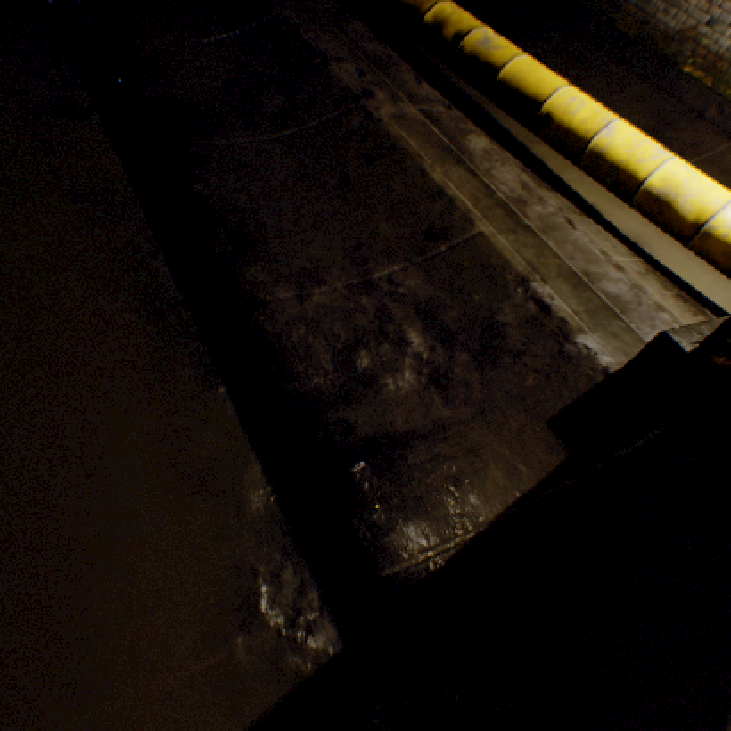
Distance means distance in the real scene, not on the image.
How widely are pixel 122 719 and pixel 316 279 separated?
1864mm

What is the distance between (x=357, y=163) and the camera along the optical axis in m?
3.25

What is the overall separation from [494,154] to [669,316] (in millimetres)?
1468

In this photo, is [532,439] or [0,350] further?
[532,439]

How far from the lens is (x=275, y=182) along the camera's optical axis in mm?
3096

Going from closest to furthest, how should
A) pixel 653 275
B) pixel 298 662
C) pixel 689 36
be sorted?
pixel 298 662, pixel 653 275, pixel 689 36

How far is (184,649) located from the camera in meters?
1.62

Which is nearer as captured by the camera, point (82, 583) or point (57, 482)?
point (82, 583)

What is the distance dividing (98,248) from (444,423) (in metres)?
1.73

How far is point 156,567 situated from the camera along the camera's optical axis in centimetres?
173

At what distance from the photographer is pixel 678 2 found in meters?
6.78

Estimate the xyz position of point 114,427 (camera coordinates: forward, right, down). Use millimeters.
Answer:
(1979, -899, 217)

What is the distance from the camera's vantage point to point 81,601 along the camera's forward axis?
159cm

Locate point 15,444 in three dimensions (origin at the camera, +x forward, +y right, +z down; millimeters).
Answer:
(1799, -1157, 259)

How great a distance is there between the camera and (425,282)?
2.80 meters

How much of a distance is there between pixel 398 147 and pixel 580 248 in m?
1.16

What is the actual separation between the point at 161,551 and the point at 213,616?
0.84 ft

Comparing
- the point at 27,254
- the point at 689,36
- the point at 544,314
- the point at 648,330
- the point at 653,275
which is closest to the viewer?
the point at 27,254

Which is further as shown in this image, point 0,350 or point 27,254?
point 27,254

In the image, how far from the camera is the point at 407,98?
380cm

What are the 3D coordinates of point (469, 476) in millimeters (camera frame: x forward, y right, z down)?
(2236, 389, 422)

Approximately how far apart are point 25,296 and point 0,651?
4.37 ft

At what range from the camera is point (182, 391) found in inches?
86.2
